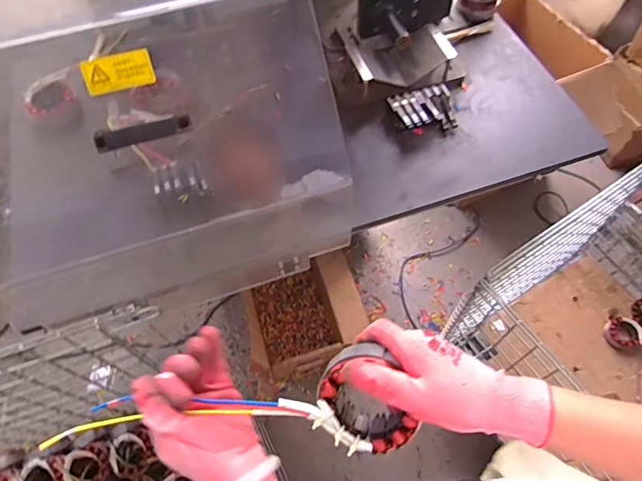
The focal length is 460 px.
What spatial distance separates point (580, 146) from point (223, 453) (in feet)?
2.447

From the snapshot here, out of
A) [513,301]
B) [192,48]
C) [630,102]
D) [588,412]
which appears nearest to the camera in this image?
[588,412]

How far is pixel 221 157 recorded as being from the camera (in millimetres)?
1038

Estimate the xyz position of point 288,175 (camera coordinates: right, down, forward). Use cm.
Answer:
(-7.1, -14.4, 102.9)

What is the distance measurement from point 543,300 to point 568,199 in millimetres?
511

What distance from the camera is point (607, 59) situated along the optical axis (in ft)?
4.228

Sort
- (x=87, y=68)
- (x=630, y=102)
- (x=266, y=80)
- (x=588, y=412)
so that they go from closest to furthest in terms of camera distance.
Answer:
1. (x=588, y=412)
2. (x=87, y=68)
3. (x=266, y=80)
4. (x=630, y=102)

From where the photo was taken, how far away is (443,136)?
2.658ft

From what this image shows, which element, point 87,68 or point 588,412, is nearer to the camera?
point 588,412

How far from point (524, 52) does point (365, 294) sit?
842 mm

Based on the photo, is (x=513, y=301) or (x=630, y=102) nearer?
(x=513, y=301)

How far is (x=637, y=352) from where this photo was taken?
1212 mm

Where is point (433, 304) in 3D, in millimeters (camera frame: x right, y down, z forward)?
(356, 201, 1455)

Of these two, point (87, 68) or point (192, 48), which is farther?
point (192, 48)

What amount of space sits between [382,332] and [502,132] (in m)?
0.568

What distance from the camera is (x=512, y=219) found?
5.150ft

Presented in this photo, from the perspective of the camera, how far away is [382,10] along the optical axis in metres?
0.831

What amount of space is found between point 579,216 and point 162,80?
2.773 feet

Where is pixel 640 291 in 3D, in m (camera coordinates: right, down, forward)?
(0.898, 0.144, 1.296)

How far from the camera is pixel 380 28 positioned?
0.859 meters

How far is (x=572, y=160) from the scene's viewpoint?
0.784m

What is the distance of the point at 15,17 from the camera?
1.658 feet

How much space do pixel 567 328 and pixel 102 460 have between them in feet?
3.895
